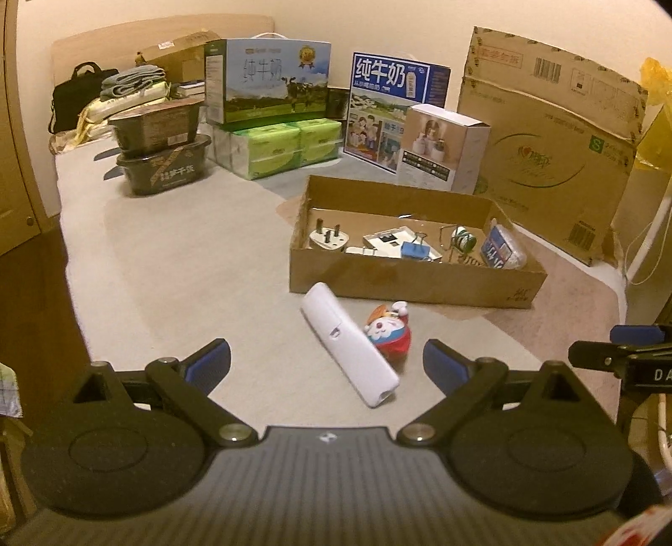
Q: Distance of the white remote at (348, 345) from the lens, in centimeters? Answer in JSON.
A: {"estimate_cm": 29.1}
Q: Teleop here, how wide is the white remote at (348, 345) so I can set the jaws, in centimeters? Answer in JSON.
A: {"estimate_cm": 4.0}
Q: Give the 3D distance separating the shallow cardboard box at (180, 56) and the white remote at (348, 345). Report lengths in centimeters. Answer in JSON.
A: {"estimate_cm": 144.7}
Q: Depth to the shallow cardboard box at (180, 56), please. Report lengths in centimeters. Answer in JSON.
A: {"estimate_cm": 105.8}
